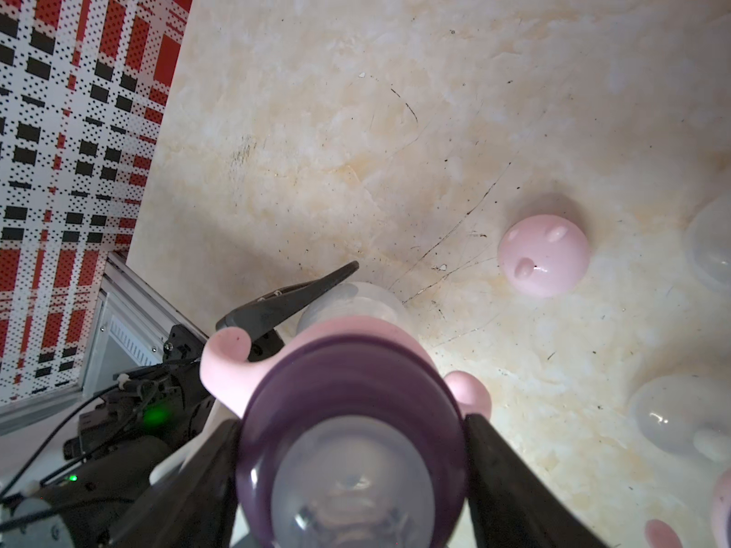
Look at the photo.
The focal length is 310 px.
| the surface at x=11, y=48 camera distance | 34.5 cm |
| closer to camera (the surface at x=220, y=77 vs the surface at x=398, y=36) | the surface at x=398, y=36 |
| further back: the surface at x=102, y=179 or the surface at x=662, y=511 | the surface at x=102, y=179 |
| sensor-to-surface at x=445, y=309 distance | 32.4 cm |
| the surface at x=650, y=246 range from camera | 26.2 cm |
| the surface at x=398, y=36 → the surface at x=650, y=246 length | 30.1 cm |
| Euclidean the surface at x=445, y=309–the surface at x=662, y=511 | 22.5 cm |
